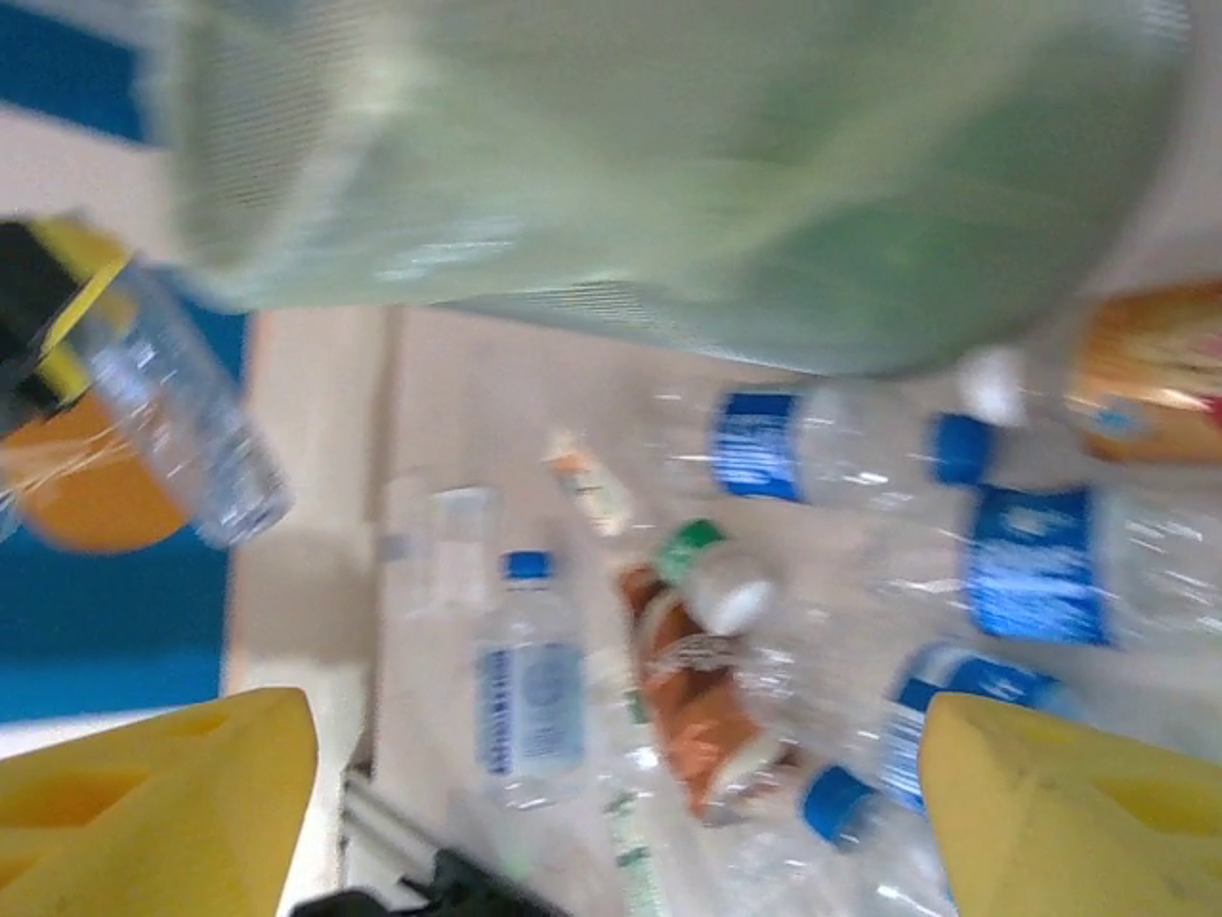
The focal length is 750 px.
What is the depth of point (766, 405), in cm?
33.7
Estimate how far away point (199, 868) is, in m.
0.070
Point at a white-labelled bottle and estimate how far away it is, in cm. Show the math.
Location: (527, 640)
Edges: (530, 551), (530, 807)
Size in the image = 807 - 551 = 256 px
Physical size ≈ 16.2 cm
Depth = focal length × physical size / size in the image = 750 × 16.2 / 256 = 47.5 cm
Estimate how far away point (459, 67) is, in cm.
11.6
